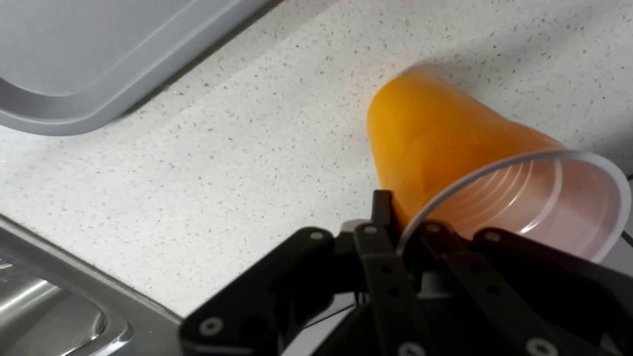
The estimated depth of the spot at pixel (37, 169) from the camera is 25.7 centimeters.
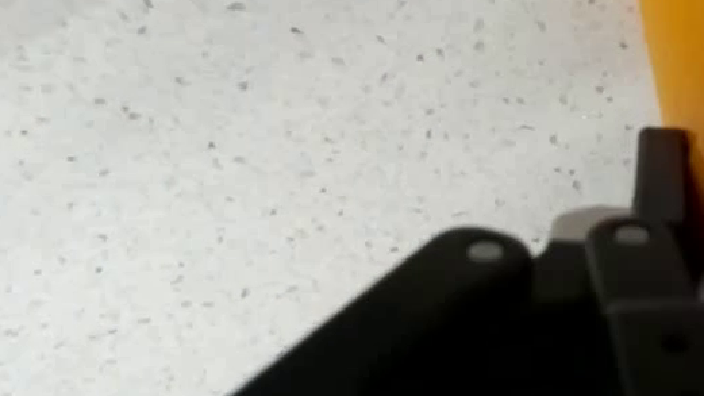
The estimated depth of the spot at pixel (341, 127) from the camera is 26.1 centimeters.
